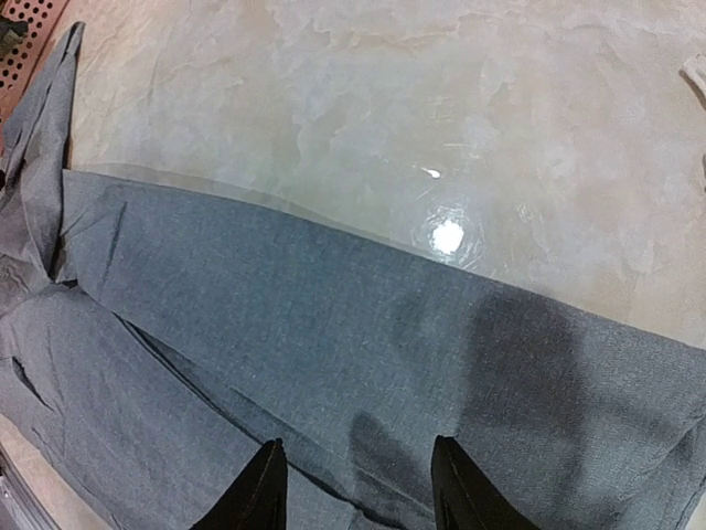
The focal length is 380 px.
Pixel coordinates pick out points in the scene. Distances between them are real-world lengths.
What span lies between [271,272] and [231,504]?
0.112 metres

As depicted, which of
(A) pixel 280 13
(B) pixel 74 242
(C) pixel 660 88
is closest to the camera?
(C) pixel 660 88

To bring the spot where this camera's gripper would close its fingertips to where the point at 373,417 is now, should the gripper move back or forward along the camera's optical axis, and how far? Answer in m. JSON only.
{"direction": "forward", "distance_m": 0.052}

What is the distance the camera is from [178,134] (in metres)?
0.201

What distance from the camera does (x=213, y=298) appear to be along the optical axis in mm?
172

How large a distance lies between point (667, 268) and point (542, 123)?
0.263 ft

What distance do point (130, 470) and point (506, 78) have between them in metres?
0.295

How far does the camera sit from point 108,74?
0.241 meters

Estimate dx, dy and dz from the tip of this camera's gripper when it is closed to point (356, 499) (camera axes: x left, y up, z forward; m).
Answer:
(0.000, -0.050, 0.049)

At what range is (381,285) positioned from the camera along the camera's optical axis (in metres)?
0.150

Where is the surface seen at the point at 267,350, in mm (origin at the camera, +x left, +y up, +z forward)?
(39, -39, 161)

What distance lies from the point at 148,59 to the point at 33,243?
0.166 meters

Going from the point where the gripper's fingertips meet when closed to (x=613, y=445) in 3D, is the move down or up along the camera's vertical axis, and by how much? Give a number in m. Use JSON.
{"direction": "down", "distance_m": 0.021}

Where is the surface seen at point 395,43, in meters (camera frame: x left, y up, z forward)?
(-0.020, 0.106, 0.160)

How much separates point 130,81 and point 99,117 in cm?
4.1

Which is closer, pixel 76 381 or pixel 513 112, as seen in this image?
pixel 513 112

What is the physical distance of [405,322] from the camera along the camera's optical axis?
14.7cm

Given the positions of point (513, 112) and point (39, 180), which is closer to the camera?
point (513, 112)

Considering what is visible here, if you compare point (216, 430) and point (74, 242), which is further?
point (74, 242)

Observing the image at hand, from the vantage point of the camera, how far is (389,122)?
158 millimetres

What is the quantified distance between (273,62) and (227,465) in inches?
8.22

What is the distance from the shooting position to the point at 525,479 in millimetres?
123

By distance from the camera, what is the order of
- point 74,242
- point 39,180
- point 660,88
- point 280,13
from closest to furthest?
point 660,88, point 280,13, point 74,242, point 39,180

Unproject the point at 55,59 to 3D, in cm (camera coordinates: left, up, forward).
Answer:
(33.1, 22.6, 28.1)

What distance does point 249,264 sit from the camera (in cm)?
16.8

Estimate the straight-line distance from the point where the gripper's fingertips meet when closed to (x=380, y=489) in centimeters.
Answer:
6.5

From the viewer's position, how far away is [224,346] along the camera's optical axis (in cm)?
16.6
